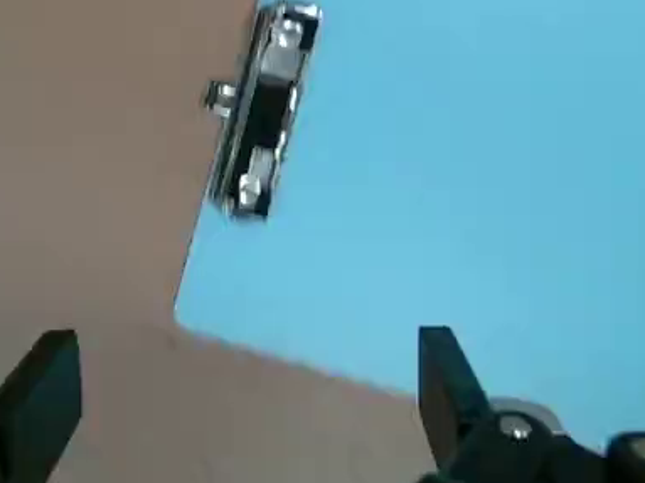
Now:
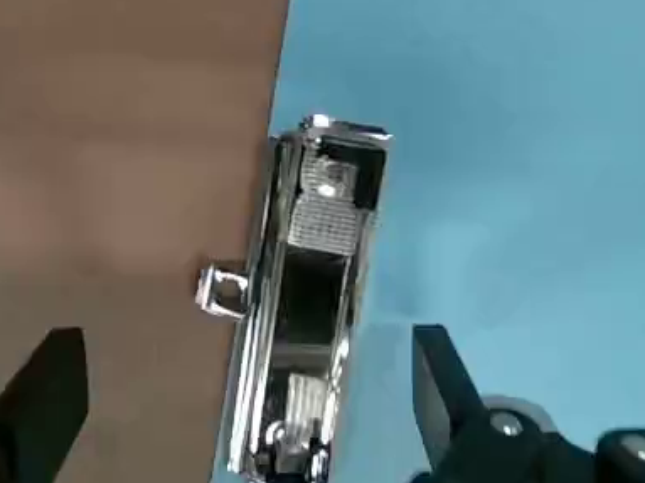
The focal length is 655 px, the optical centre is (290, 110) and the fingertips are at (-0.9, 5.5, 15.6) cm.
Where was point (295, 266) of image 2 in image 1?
[262, 87]
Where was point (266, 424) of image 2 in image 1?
[237, 173]
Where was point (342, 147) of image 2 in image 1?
[296, 14]
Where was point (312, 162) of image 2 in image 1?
[279, 23]
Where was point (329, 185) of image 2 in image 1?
[286, 38]
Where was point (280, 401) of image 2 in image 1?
[244, 163]
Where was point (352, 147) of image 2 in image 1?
[301, 15]
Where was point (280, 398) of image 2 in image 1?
[242, 166]
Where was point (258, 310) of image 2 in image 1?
[239, 106]
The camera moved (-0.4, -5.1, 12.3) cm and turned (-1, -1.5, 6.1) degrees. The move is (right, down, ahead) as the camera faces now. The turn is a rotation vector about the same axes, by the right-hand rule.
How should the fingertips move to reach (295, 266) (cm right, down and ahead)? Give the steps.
Same point in image 1: (262, 87)
Lens distortion: small
With the camera's turn undone = (262, 87) rotated by (1, 1.5, -6.1) degrees = (276, 78)
Parallax in y = 78 - 266 = -188 px
Pixels from centre = 78 - 110 = -32 px
Depth = (focal length * move down - pixels from centre * move ahead) / parallax = (655 * (-5.1) - (-32) * 12.3) / (-188) = (-3340.5 - (-393.6)) / (-188) = -2946.9 / (-188) = 15.7 cm
Right of the camera = (x - centre x) * depth / focal length = (295 - 290) * 15.7 / 655 = 0.1 cm
Down from the camera = (y - centre y) * depth / focal length = (266 - 110) * 15.7 / 655 = 3.7 cm
Offset = (right, down, depth) - fingertips = (0.1, 3.7, 15.7) - (-0.9, 5.5, 15.6) = (1.0, -1.8, 0.1) cm
Between the fingers? maybe
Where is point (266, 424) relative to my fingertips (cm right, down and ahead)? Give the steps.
Same point in image 1: (237, 173)
Lens distortion: small
With the camera's turn undone = (237, 173) rotated by (1, 1.5, -6.1) degrees = (261, 166)
Parallax in y = 166 - 424 = -258 px
Pixels from centre = 166 - 110 = 56 px
Depth = (focal length * move down - pixels from centre * move ahead) / parallax = (655 * (-5.1) - 56 * 12.3) / (-258) = (-3340.5 - 688.8) / (-258) = -4029.3 / (-258) = 15.6 cm
Right of the camera = (x - centre x) * depth / focal length = (266 - 290) * 15.6 / 655 = -0.6 cm
Down from the camera = (y - centre y) * depth / focal length = (424 - 110) * 15.6 / 655 = 7.5 cm
Offset = (right, down, depth) - fingertips = (-0.6, 7.5, 15.6) - (-0.9, 5.5, 15.6) = (0.3, 2.0, 0.0) cm
Between the fingers? no
